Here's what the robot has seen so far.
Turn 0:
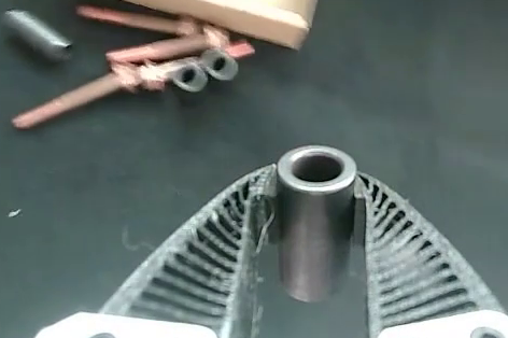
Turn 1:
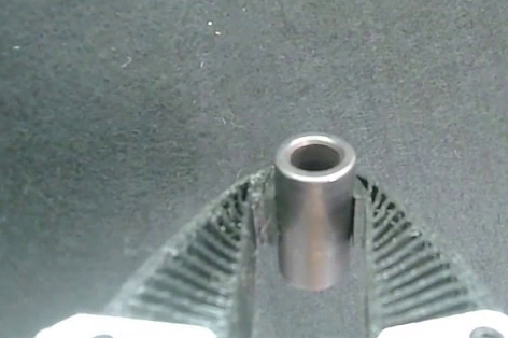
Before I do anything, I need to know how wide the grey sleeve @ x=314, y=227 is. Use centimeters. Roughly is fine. 2
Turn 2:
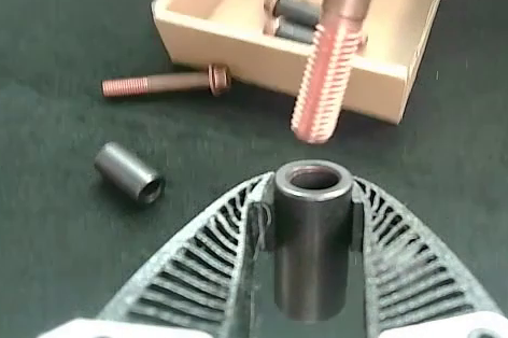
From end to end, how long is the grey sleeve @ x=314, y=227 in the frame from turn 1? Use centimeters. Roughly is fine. 4
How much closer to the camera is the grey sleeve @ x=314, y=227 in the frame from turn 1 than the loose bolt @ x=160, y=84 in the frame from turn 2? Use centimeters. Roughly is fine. 18
